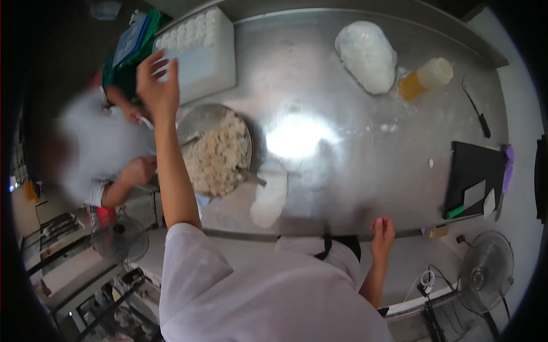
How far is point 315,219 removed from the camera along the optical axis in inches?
23.17

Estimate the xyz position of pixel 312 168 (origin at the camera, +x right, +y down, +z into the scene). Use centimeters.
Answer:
(9.9, -3.4, 54.2)

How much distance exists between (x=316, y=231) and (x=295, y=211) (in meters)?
0.114

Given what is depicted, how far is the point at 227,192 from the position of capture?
1.686ft

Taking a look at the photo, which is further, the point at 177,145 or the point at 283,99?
the point at 283,99

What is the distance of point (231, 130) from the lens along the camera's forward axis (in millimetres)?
472

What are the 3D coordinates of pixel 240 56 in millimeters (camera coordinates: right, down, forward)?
(-143, -436, 500)

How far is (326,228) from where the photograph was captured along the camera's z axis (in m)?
0.602

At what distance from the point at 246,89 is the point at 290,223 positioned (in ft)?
1.583

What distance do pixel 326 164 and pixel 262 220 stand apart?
0.290m

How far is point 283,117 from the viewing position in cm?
52.3

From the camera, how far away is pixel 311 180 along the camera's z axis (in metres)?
0.553

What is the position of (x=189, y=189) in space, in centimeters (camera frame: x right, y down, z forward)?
(-19.0, 2.1, 32.9)

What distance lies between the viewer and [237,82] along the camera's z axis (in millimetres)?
521

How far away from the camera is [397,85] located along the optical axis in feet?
1.351

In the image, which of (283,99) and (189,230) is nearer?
(189,230)

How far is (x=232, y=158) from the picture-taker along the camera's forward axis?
18.92 inches

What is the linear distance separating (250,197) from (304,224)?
21.0 cm

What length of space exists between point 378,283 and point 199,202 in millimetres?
668

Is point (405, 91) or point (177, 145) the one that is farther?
point (405, 91)

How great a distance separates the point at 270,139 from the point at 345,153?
0.782ft
